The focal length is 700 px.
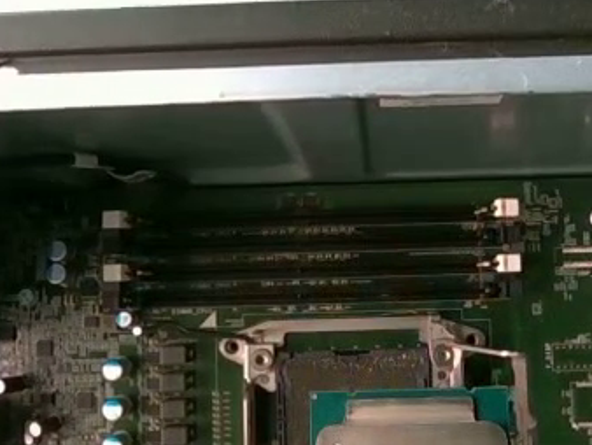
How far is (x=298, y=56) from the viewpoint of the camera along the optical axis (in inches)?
5.15

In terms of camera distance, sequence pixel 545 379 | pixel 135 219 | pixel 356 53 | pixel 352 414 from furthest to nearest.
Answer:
pixel 135 219 → pixel 545 379 → pixel 352 414 → pixel 356 53

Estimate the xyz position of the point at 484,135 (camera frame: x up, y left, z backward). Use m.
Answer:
(0.025, -0.055, -0.198)

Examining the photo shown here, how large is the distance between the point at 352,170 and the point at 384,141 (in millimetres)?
49

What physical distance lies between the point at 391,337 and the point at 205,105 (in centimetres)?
15.4

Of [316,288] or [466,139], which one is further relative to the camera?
[316,288]

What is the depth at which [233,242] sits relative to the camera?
0.916 feet

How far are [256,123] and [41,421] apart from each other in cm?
16.8

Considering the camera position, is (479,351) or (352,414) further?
(479,351)

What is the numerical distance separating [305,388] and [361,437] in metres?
0.122

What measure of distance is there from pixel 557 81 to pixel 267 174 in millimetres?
149

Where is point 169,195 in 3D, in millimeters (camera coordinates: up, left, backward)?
(11, 50, -285)

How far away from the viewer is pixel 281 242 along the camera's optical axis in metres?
0.276

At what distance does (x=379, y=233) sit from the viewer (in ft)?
0.888

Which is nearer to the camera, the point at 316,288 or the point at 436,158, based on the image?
the point at 436,158

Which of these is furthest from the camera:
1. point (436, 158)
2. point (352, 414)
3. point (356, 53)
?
point (436, 158)

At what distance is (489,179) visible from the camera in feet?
0.875

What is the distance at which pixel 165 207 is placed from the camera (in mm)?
284

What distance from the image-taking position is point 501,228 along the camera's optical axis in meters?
0.256

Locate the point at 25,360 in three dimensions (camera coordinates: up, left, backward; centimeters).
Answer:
(-5.5, 10.7, -28.6)

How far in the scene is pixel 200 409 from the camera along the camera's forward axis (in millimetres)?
275

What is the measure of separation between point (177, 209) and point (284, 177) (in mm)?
48

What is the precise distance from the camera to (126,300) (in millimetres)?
273
